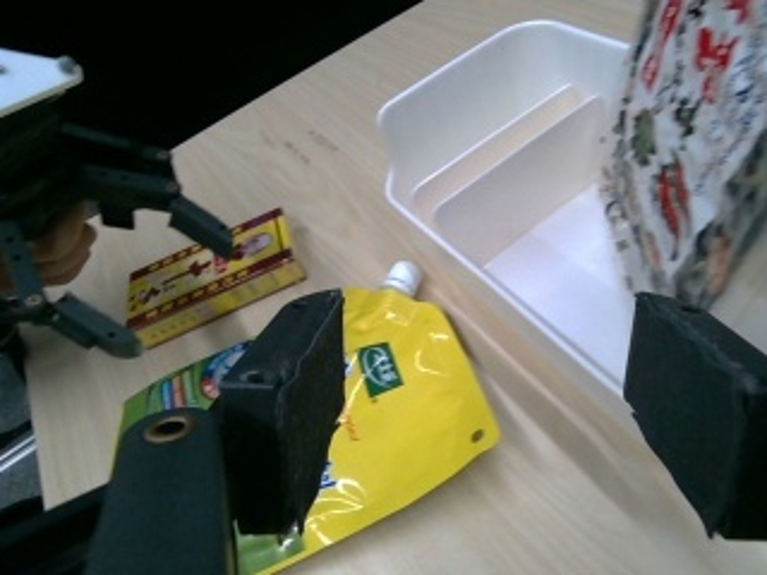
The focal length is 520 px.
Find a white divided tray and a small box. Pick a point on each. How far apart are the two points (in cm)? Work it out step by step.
White divided tray: pixel (509, 214), depth ≈ 31.7 cm
Small box: pixel (195, 286), depth ≈ 35.2 cm
Offset in the image plane ≈ 21.2 cm
Depth offset = 35.2 − 31.7 = 3.5 cm
Straight-line distance = √(offset in the image plane² + depth offset²) = √(21.2² + 3.5²) = 21.5 cm
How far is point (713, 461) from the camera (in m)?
0.074
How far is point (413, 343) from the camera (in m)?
0.290
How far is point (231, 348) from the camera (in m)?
0.317
